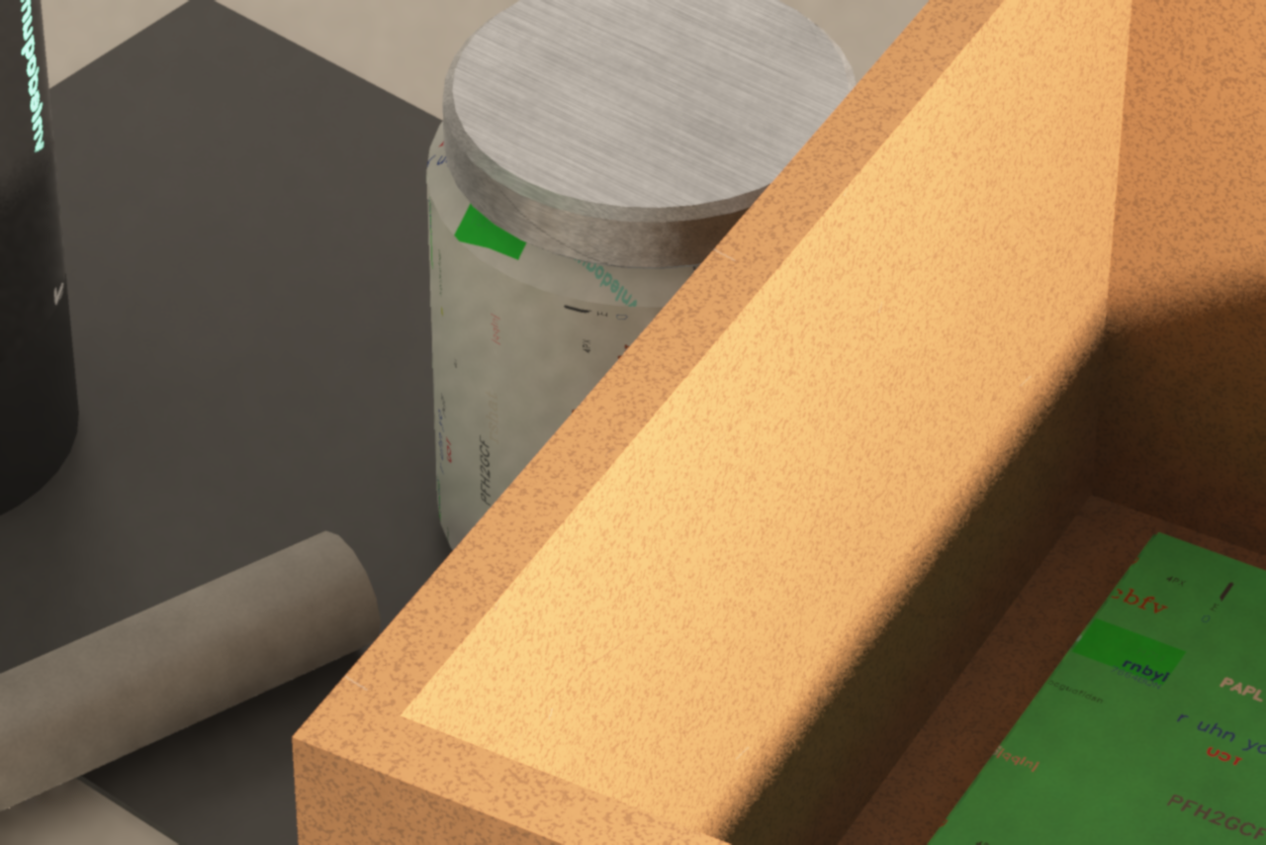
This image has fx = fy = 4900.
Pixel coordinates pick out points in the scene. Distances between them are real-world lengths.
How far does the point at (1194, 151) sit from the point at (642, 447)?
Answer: About 21.1 cm.
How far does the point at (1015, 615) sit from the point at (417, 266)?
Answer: About 17.4 cm.
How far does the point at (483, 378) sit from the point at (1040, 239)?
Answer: About 11.5 cm.
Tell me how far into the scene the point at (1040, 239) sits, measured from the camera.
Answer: 95.3 cm or so.
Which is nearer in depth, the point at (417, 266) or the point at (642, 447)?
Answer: The closer one is the point at (642, 447).
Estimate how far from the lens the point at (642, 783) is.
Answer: It's roughly 85.0 cm from the lens.
